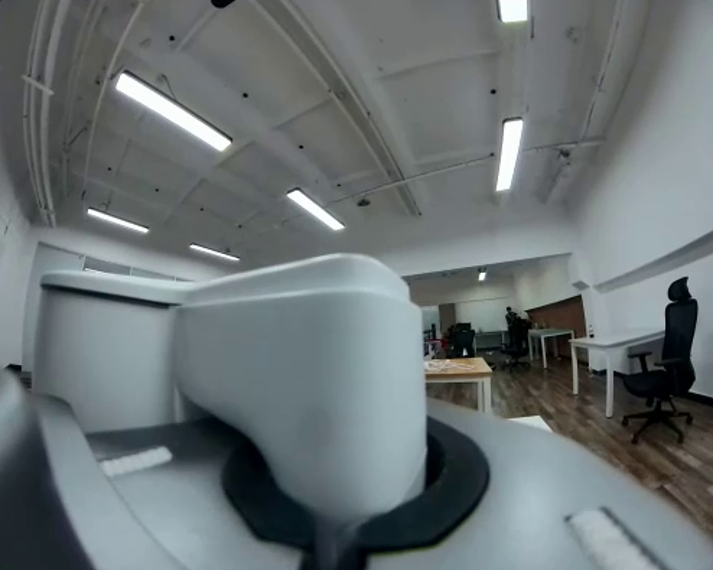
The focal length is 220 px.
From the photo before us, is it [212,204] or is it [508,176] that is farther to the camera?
[212,204]

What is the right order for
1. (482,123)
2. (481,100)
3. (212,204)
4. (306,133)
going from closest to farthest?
1. (481,100)
2. (482,123)
3. (306,133)
4. (212,204)

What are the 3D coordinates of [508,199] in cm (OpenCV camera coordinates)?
(278.0, -156.2, 332.5)

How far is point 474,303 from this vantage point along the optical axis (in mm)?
5243

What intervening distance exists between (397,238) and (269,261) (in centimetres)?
368.5

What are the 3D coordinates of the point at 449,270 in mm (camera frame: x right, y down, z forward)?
(1659, -256, 3681)

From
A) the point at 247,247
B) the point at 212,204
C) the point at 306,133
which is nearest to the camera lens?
the point at 306,133

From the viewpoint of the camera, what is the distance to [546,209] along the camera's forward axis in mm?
2982

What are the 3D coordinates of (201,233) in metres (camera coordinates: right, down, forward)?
(-4.146, -1.371, 5.061)

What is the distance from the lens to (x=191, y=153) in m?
2.552

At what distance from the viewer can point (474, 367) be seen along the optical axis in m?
1.540

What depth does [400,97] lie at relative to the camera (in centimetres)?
185.2

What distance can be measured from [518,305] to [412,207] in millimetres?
3719

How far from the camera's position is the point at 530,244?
3070 millimetres

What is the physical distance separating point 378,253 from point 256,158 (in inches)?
110.71

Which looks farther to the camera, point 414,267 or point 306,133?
point 414,267

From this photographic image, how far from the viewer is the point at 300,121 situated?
226.0cm

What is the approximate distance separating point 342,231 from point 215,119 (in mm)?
3304

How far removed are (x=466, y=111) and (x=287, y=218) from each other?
3809mm

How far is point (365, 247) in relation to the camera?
4576 millimetres

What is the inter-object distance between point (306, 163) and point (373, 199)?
4.535ft

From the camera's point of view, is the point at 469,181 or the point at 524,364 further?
the point at 524,364

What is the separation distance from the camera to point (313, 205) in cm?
280.2
